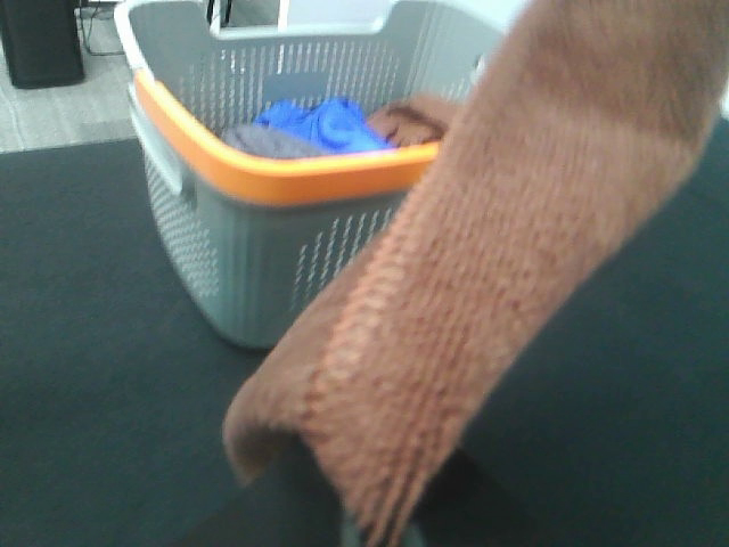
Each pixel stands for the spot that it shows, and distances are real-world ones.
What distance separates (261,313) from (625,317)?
327 millimetres

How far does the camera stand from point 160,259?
0.425 m

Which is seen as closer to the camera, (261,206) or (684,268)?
(261,206)

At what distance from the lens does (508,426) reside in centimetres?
40.4

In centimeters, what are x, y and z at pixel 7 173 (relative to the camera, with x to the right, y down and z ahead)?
(-27.7, -6.2, 44.7)

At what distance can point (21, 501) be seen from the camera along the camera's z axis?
1.000 feet

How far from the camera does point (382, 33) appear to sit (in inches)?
19.57

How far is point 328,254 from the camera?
340 mm

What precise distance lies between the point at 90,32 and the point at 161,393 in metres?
1.982

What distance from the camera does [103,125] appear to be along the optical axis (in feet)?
5.471

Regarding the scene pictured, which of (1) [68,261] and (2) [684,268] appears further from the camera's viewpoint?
(2) [684,268]

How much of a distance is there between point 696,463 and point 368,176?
1.107ft

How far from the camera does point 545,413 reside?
1.375 feet

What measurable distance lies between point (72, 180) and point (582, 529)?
0.448m

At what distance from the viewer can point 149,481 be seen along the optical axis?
326 mm

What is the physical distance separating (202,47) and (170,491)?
313mm

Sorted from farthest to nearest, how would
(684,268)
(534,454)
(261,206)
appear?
(684,268), (534,454), (261,206)

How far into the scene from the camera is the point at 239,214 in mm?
296

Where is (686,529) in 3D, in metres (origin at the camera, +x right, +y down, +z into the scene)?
(0.217, 0.186, 0.387)

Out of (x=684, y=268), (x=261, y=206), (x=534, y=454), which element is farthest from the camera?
(x=684, y=268)

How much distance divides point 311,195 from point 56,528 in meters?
0.219

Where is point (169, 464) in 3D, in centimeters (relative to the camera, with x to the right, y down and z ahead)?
(-11.4, 12.3, 33.4)

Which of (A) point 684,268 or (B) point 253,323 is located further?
(A) point 684,268
